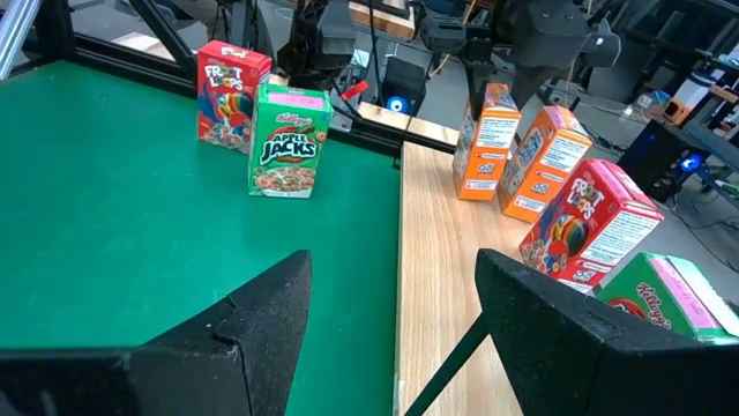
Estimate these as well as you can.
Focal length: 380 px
Query: How wide does the green cereal box located at <293, 110> measure, in centimeters? A rough figure will do. Tell me briefly.
Result: Somewhere near 7 cm.
Query: What is the true 3D distance from the green cereal box located at <293, 110> to the orange box located at <555, 143>, in centimeters? A rough figure will do. Tell me briefly.
Result: Somewhere around 28 cm.
Query: Between the red box located at <598, 217> and the orange box located at <555, 143>, which is nearer the lens? Answer in a sentence.
Result: The nearer one is the red box.
Query: Looking at this photo, what's the depth of the green cereal box located at <293, 110>, in centimeters? A rough figure will do. Answer in a sentence.
Result: The green cereal box located at <293, 110> sits about 37 cm away.
